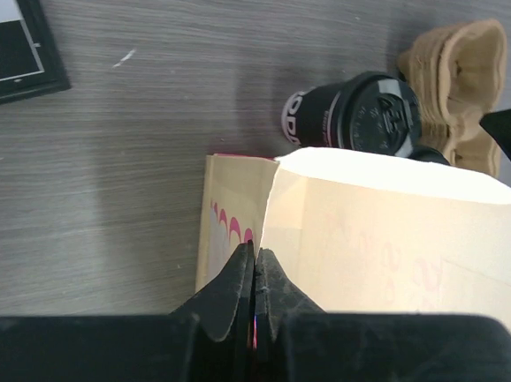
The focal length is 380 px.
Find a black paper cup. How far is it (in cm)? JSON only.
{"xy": [356, 114], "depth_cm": 30.5}
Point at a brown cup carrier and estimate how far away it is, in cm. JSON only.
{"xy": [453, 104], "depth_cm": 43.6}
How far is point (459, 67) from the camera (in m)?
0.455
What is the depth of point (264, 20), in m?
0.370
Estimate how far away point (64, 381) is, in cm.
3.1
